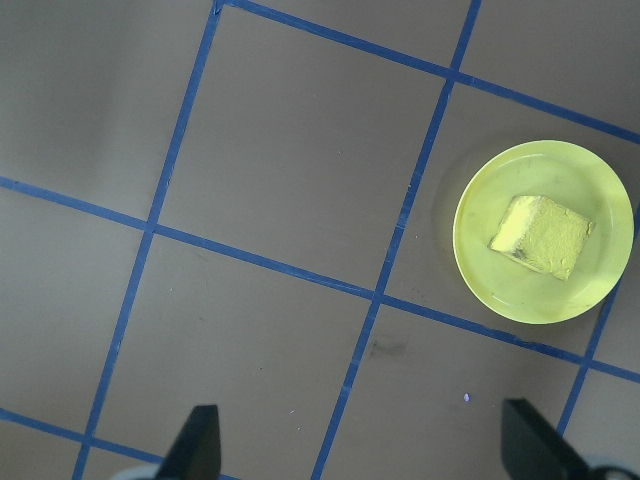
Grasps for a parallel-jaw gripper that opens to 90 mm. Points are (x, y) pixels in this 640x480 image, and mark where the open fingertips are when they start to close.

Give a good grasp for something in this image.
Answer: [[501, 264], [572, 207]]

